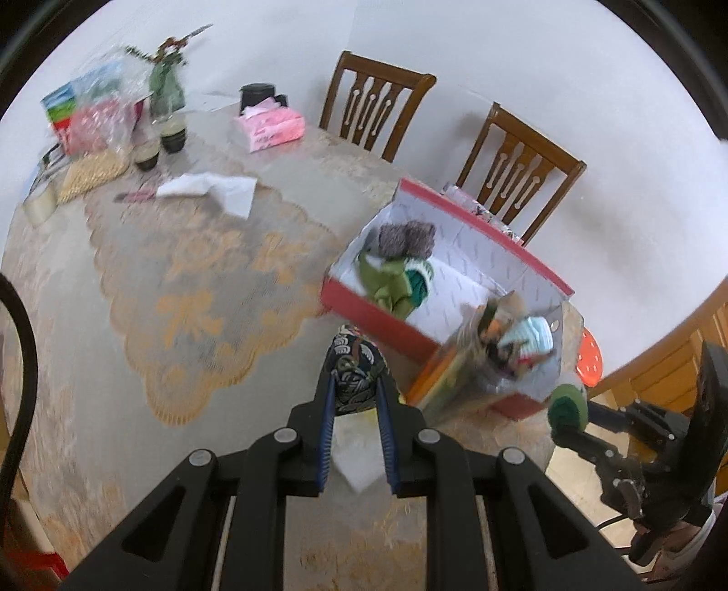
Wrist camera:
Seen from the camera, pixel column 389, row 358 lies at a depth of 283 millimetres.
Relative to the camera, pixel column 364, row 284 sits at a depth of 318 millimetres.
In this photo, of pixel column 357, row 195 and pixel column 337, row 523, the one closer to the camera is pixel column 337, row 523.
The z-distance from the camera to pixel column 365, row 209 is 416 millimetres.
